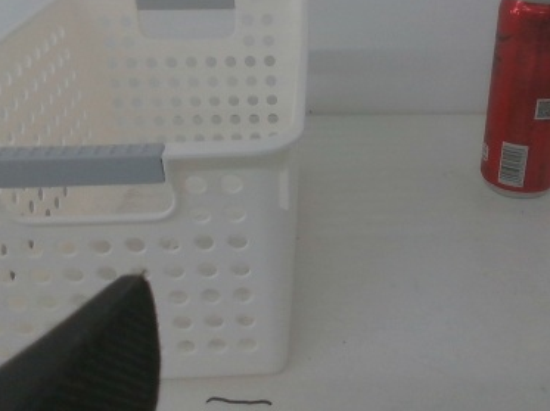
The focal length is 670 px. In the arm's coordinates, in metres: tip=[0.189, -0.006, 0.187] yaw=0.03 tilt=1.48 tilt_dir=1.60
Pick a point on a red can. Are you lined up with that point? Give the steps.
Red can: pixel (531, 90)
Going straight down, the gripper lands: below the picture
Offset right in the picture: about 0.127 m
Offset up in the picture: about 0.316 m
Picture right, in the arm's axes = (cos(yaw), sin(yaw)) = (cos(0.03), sin(0.03)) = (1.000, 0.030)
Picture up, in the arm's axes = (-sin(yaw), cos(yaw)) = (-0.030, 1.000)
Move = offset right * picture right + offset up * picture up = 0.127 * (1.000, 0.030) + 0.316 * (-0.030, 1.000) = (0.118, 0.320) m
Target = tip + move = (0.189, -0.006) + (0.118, 0.320) = (0.307, 0.314) m
Distance to move = sqrt(0.118^2 + 0.320^2) = 0.341 m
Lined up (within 0.02 m)? 0.341 >= 0.02, so no
